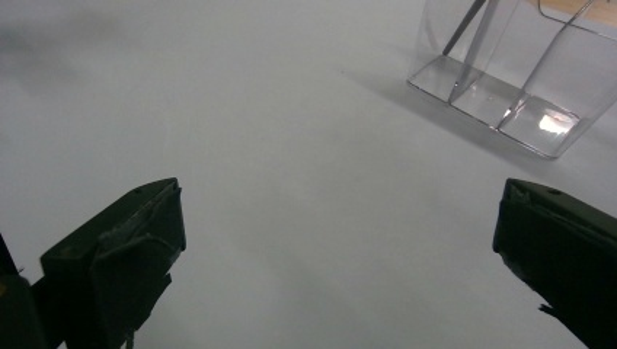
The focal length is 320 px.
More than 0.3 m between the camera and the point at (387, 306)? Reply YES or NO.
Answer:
NO
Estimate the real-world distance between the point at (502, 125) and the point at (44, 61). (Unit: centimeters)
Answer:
Roughly 43.2 cm
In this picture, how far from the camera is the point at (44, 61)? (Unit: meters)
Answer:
Roughly 0.321 m
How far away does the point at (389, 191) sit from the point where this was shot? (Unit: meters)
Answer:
Roughly 0.215 m
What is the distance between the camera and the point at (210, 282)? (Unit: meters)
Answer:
Roughly 0.186 m
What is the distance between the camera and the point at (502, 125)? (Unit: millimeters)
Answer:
Roughly 239 mm
